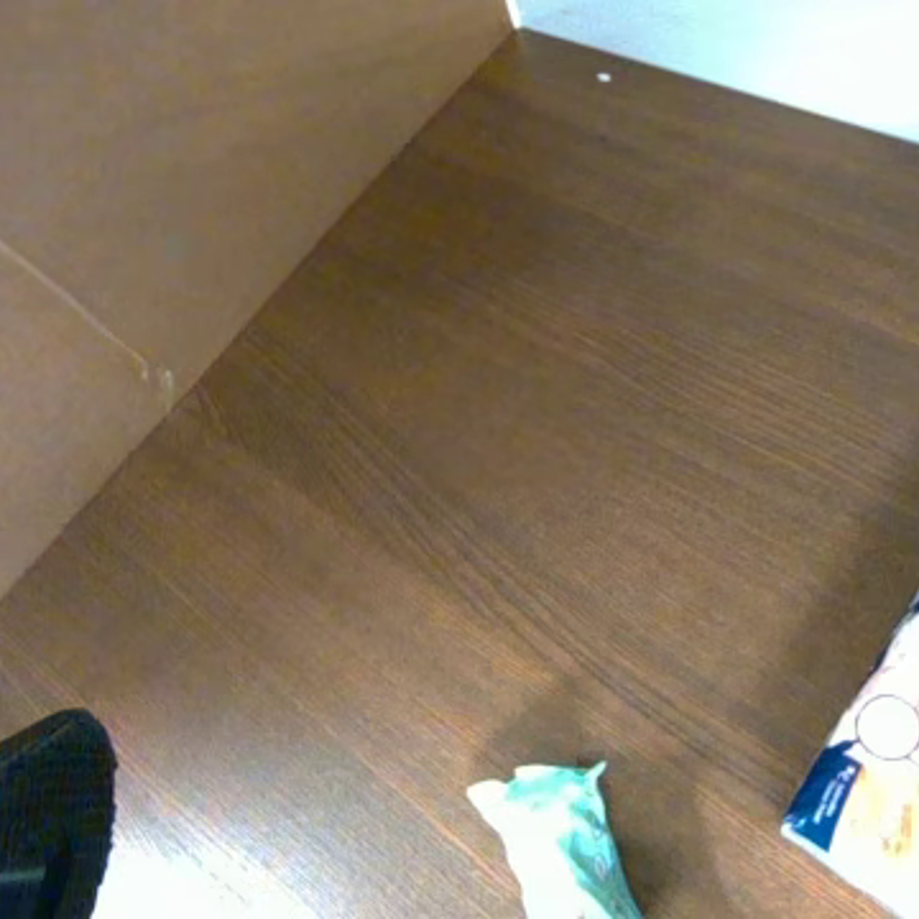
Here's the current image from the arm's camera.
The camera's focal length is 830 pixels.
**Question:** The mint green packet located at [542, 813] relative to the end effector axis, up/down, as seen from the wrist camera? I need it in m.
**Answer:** Down 0.237 m.

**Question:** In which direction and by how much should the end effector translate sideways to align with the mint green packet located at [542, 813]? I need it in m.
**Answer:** Left 0.015 m.

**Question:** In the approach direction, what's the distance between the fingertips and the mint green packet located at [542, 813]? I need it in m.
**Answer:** About 0.197 m.

